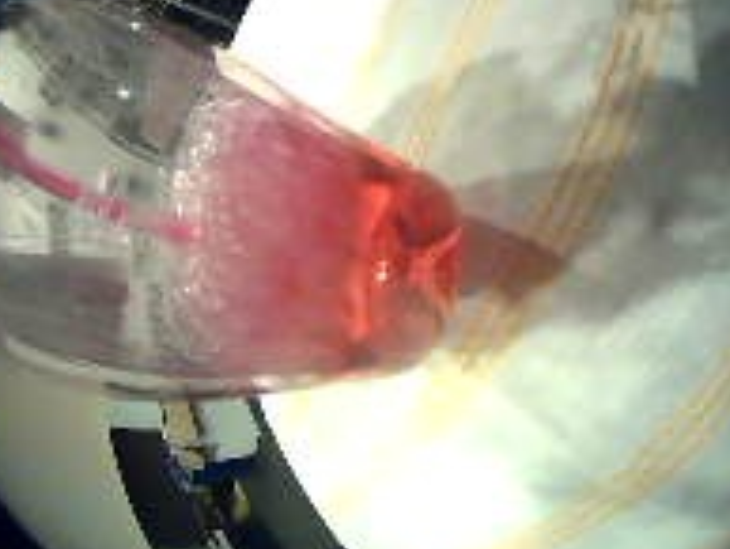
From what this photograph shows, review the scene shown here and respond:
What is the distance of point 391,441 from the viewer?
0.117 m

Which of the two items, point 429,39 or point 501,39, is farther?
point 429,39

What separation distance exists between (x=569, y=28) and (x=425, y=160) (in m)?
0.069

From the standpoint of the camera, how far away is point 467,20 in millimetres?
78

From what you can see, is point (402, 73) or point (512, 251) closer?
point (512, 251)

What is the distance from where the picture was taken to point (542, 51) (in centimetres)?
5.9

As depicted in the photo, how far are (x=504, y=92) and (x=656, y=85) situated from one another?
4.7cm

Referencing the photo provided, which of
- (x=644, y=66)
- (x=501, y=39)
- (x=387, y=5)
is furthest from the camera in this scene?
(x=387, y=5)

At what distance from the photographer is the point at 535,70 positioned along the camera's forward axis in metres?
0.062

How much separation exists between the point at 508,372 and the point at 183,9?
3247 mm

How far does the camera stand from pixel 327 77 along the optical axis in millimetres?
159

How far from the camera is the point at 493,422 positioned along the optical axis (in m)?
0.083

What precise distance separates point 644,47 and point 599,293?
6.8 centimetres

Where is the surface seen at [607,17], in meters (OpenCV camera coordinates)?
(0.070, -0.069, 0.040)

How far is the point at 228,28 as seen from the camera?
203.6 centimetres

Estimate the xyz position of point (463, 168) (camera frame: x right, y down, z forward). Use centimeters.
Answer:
(3.2, -3.4, 8.6)

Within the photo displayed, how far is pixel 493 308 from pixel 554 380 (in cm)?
2.7

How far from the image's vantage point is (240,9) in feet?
6.491

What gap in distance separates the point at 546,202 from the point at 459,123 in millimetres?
43

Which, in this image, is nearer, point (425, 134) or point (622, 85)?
point (622, 85)

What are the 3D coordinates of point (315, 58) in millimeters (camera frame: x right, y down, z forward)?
(-44, -158, 176)

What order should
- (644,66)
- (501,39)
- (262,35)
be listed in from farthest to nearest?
(262,35) → (501,39) → (644,66)

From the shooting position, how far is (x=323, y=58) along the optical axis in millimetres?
166
